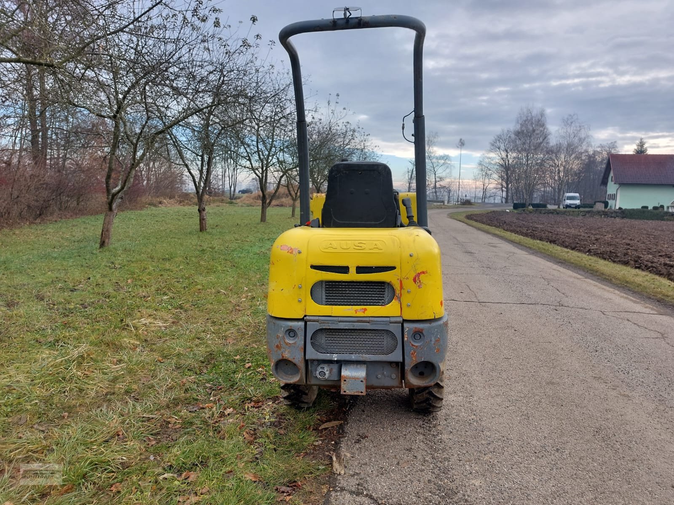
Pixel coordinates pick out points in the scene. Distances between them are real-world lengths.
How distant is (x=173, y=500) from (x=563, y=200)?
67.2 m

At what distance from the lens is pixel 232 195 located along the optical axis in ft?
197

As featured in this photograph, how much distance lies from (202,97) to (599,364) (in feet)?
32.6

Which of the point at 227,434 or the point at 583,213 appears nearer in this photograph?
the point at 227,434

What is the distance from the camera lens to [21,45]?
6.00 m

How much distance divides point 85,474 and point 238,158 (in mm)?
20569

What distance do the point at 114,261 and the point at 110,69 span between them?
4.48m

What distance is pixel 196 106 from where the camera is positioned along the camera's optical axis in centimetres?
1127

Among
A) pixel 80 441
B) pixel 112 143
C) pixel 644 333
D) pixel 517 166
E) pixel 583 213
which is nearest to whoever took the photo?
pixel 80 441

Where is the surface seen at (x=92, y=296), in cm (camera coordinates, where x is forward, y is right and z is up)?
(691, -370, -67)

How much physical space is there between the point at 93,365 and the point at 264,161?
19972 millimetres

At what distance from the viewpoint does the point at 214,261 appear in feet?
34.5

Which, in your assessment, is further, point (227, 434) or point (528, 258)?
point (528, 258)

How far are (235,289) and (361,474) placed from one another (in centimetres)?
542

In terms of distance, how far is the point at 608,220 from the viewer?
33.8 metres

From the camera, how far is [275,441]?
3328 mm

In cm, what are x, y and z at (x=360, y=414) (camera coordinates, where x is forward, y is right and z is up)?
(377, 19, -134)

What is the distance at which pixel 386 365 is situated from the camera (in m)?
3.35

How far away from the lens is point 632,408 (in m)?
3.87

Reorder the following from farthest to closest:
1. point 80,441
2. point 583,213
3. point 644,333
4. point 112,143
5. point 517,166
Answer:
1. point 517,166
2. point 583,213
3. point 112,143
4. point 644,333
5. point 80,441

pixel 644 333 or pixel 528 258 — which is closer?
pixel 644 333

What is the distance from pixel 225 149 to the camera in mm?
19062

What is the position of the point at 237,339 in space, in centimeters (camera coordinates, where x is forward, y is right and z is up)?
(546, -119, -104)
